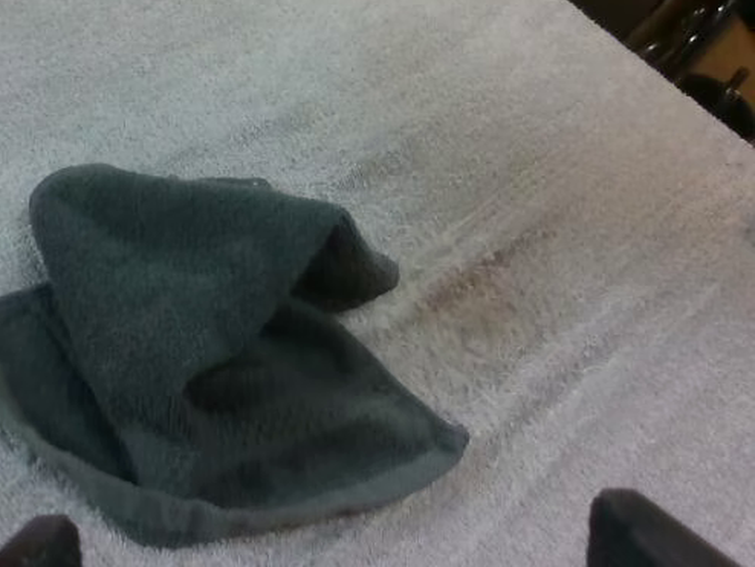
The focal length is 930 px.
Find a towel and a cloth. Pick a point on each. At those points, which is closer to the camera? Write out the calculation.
Towel: pixel (182, 372), depth ≈ 35.3 cm
Cloth: pixel (9, 9), depth ≈ 45.9 cm
Depths: 35.3 < 45.9
Closer: towel
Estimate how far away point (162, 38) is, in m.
0.471
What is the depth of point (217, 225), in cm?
40.1
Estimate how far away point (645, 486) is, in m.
0.371
